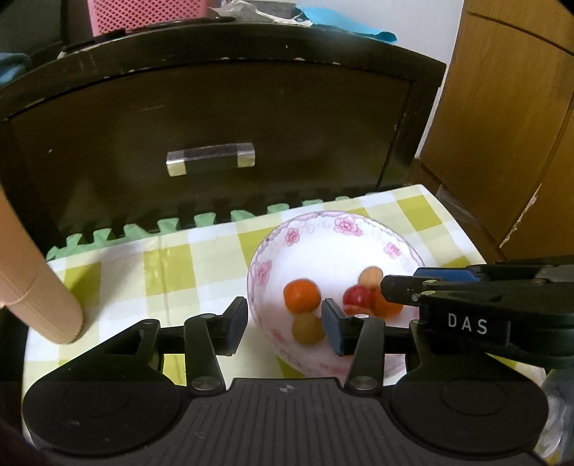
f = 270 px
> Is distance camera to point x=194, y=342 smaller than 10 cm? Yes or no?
yes
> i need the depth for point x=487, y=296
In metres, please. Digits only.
0.078
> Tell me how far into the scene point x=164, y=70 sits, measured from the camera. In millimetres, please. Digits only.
182
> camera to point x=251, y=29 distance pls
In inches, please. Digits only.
6.8
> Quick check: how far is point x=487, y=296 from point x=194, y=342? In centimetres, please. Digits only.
10.6
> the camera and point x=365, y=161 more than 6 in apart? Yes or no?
yes
